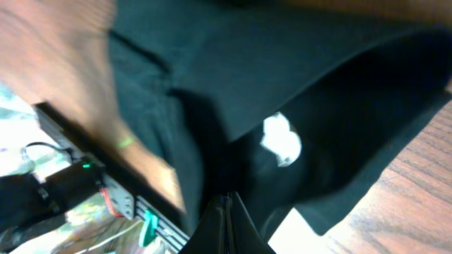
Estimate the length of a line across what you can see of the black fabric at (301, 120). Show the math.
Real size ≈ 31.5 cm
Edge pixels: (121, 114), (424, 125)
Size in pixels = √((424 − 121)² + (125 − 114)²) = 303 px
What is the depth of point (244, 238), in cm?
6.1
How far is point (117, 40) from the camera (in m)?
0.261
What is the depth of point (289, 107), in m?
0.176
